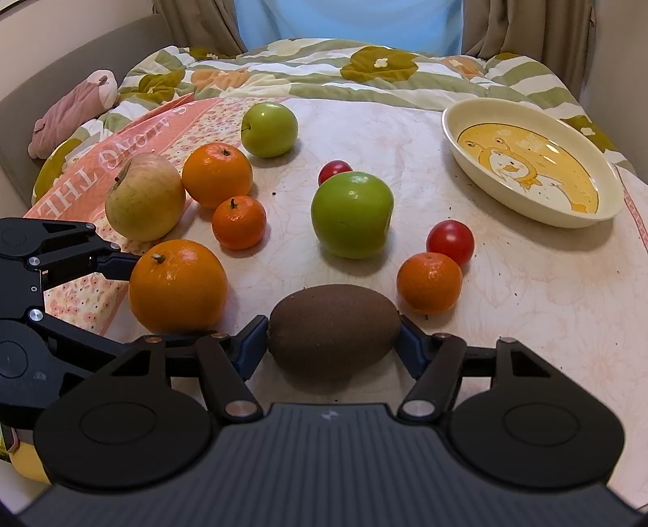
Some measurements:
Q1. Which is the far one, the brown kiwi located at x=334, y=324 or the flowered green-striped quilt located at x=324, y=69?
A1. Looks like the flowered green-striped quilt.

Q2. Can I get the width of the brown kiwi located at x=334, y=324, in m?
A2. Looks like 0.056 m.

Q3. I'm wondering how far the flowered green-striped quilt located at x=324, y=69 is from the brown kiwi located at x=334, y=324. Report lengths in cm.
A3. Around 99.1 cm, point to point.

